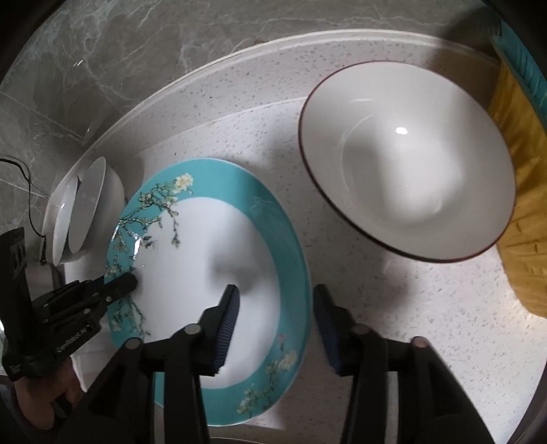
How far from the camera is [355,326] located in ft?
0.243

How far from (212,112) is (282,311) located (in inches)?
6.59

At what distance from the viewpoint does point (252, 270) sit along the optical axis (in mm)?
125

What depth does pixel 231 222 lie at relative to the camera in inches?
5.33

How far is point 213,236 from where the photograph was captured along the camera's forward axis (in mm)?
140

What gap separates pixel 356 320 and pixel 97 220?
0.206 metres

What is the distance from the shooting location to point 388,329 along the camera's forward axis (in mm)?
95

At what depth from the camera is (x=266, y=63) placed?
10.8 centimetres

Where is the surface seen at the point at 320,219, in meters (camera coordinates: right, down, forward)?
(0.026, -0.010, 0.119)

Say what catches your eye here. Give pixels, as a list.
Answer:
- cable (29, 198)

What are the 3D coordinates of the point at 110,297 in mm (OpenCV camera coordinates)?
(-136, 50, 131)

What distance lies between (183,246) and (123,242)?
0.228 feet

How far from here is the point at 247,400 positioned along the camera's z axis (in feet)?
0.315

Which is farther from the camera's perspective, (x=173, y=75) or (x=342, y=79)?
(x=173, y=75)

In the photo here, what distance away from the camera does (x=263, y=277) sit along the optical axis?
12.1 cm

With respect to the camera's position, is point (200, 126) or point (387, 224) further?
point (200, 126)

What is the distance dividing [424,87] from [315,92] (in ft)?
0.202

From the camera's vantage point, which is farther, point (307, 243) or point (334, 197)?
point (307, 243)
